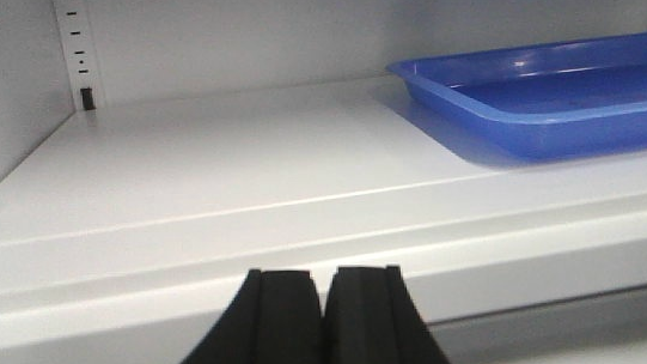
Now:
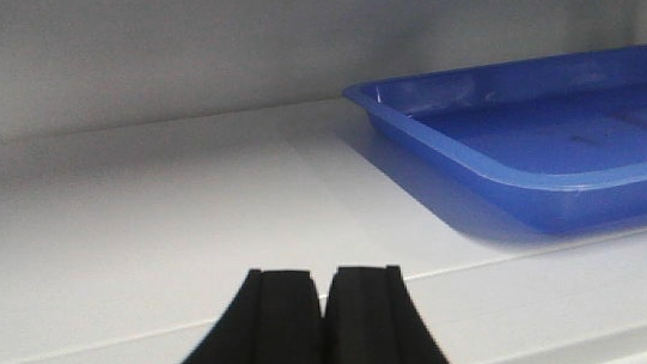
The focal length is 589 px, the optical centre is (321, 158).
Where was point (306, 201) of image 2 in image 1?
[356, 143]
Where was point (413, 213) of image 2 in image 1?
[434, 150]
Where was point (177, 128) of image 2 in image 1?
[252, 98]
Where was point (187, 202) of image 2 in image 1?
[266, 144]
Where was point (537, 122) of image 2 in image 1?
[547, 93]
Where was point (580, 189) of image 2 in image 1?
[549, 124]
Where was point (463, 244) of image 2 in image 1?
[467, 166]
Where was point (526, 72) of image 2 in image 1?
[545, 53]
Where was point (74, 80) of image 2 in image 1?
[171, 58]
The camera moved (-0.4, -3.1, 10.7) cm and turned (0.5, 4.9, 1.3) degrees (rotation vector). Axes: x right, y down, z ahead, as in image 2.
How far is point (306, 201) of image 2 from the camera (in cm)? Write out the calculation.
Same point in image 1: (356, 143)
Lens distortion: small
Corrected for the turn = (356, 143) rotated by (-0.5, -4.9, -1.3) degrees = (305, 148)
Shift in y = 148 - 201 = -53 px
Pixels from centre = 148 - 158 = -10 px
Depth = (focal length * move down - pixels from centre * move ahead) / shift = (589 * (-3.1) - (-10) * 10.7) / (-53) = (-1825.9 - (-107)) / (-53) = -1718.9 / (-53) = 32.4 cm
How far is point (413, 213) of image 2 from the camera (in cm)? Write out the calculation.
Same point in image 1: (434, 150)
Lens distortion: small
Corrected for the turn = (434, 150) rotated by (-0.5, -4.9, -1.3) degrees = (382, 153)
Shift in y = 153 - 213 = -60 px
Pixels from centre = 153 - 158 = -5 px
Depth = (focal length * move down - pixels from centre * move ahead) / shift = (589 * (-3.1) - (-5) * 10.7) / (-60) = (-1825.9 - (-53.5)) / (-60) = -1772.4 / (-60) = 29.5 cm
